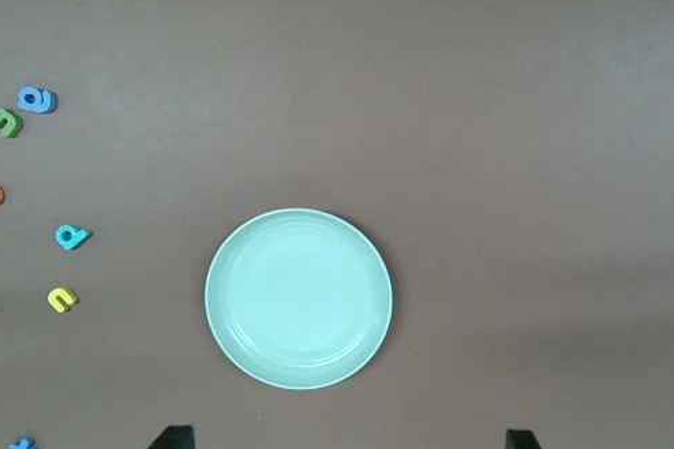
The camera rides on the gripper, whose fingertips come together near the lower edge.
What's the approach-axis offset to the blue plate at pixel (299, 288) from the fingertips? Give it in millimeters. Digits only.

416

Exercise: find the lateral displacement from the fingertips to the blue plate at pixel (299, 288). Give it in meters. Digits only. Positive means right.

-0.084

